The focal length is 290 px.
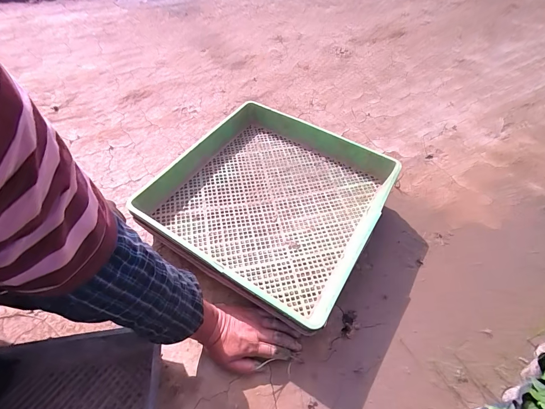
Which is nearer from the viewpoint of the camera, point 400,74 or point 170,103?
point 170,103

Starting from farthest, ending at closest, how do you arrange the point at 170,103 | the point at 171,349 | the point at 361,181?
the point at 170,103
the point at 361,181
the point at 171,349

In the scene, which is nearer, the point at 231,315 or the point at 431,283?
the point at 231,315

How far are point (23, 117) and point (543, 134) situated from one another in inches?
52.10

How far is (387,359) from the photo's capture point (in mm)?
515

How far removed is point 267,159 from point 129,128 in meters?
0.456

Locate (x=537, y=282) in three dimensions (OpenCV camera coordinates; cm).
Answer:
(56.7, 16.7, 63.0)

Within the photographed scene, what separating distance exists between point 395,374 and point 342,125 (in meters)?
0.700

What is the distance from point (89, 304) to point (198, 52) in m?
1.213

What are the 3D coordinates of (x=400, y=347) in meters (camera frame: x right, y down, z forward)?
(0.230, 0.258, 0.531)

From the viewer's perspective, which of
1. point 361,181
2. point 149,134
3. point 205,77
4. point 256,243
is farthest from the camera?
point 205,77

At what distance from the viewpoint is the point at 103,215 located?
257 mm

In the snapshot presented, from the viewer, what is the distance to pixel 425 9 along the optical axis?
158.6 cm

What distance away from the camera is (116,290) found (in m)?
0.283

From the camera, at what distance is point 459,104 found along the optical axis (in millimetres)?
1059

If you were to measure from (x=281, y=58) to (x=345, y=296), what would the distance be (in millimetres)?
1026

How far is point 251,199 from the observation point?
0.667 metres

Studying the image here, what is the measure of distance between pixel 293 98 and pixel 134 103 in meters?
0.526

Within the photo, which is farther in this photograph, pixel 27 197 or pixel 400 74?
pixel 400 74

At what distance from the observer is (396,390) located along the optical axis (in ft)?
1.608

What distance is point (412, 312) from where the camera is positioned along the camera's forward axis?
57.7 centimetres

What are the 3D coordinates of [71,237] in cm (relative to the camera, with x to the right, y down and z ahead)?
(-15.5, 2.6, 22.7)

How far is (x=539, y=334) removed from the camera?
557 mm
